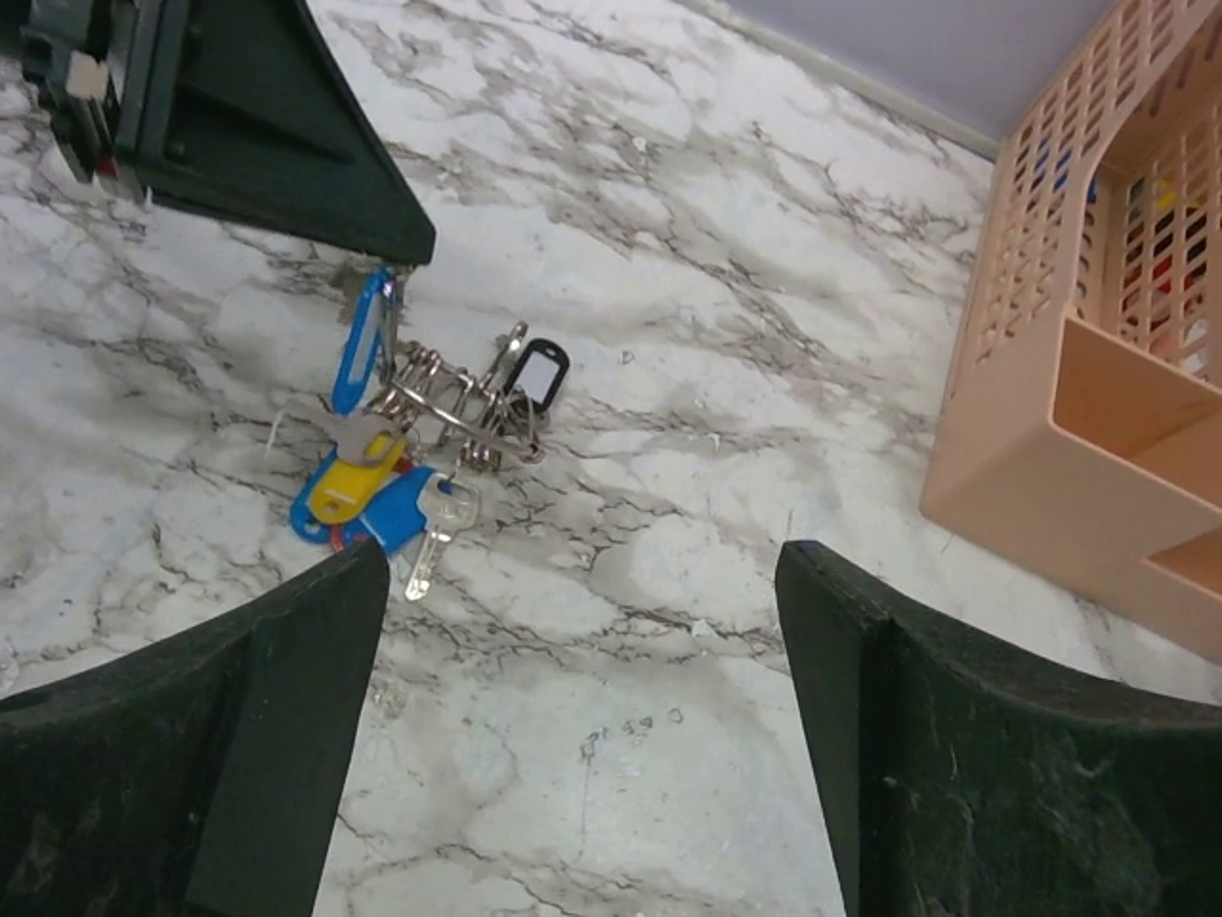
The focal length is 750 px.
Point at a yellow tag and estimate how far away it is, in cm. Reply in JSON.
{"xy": [346, 488], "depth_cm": 29.1}
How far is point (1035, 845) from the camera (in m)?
0.063
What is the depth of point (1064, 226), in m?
0.358
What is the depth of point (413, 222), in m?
0.232
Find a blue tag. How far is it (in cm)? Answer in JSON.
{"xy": [392, 520], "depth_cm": 29.5}
